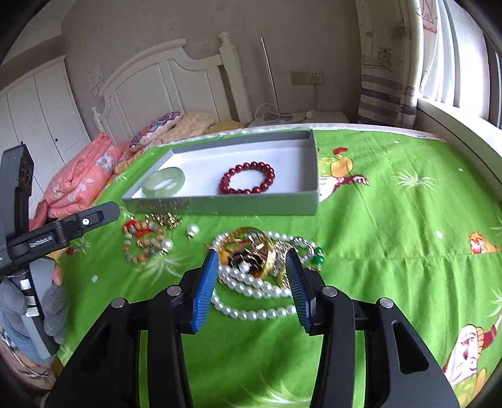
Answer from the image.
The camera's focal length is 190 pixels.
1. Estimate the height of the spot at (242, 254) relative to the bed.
Its height is 0.9 in.
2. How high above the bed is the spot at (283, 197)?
Its height is 1.0 in.
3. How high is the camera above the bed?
It's 5.8 in up.
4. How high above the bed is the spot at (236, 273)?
It's 0.7 in up.
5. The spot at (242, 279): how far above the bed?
Its height is 0.6 in.
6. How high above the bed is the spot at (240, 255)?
It's 0.9 in up.
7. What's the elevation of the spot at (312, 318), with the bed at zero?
Its height is 2.7 in.
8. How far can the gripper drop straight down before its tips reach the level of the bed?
I'd estimate 1.4 in.
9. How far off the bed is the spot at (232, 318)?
Its height is 0.0 in.
